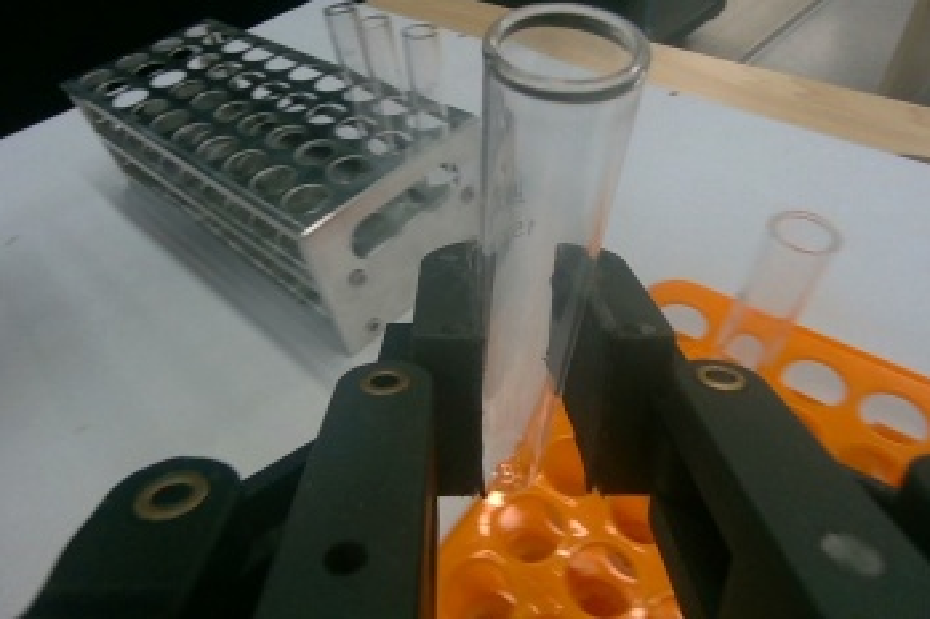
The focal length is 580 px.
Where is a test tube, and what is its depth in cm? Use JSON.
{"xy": [803, 238], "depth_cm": 12.9}
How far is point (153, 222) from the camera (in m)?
0.357
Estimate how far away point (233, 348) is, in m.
0.280
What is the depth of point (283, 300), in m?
0.299
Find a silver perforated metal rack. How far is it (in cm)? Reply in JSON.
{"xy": [326, 174], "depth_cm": 24.0}
